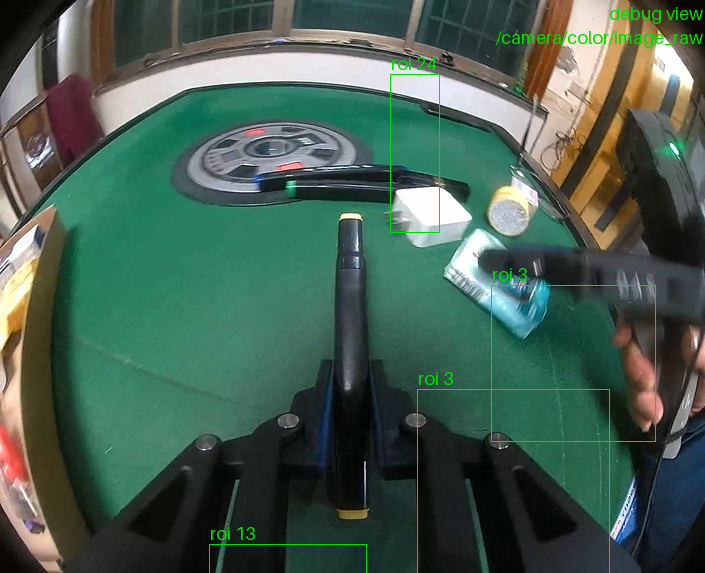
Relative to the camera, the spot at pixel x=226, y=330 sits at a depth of 139 mm.
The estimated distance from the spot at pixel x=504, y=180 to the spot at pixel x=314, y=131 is 271 mm.
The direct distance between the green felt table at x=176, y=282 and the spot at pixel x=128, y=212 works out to 130 mm.
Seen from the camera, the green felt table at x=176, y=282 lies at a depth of 151 mm.
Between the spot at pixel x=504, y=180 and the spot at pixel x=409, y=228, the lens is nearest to the spot at pixel x=409, y=228.
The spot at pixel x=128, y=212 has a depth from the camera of 186 mm.
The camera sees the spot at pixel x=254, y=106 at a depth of 375 mm.
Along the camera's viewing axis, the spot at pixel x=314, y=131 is 309 mm out.
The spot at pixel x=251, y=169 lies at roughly 235 mm from the camera.
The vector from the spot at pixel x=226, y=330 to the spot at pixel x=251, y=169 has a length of 178 mm.
